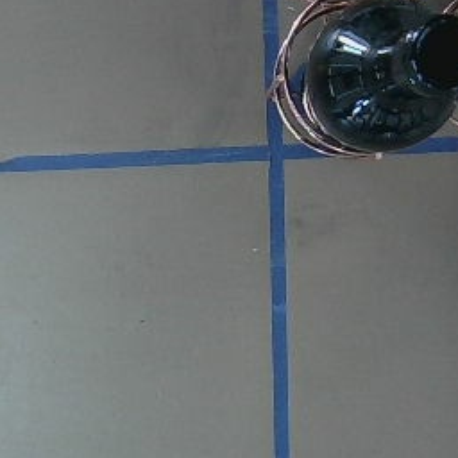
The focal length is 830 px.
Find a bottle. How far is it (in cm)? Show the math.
Pixel: (367, 74)
Edge pixels: (362, 150), (416, 2)
Size in the image = √((416 − 362)² + (150 − 2)²) = 158 px
Actual size ≈ 7.2 cm
Distance from the camera = focal length × actual size ÷ size in the image = 830 × 7.2 ÷ 158 = 37.8 cm
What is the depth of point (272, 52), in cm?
53.6
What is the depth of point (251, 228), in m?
0.550
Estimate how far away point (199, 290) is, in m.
0.556
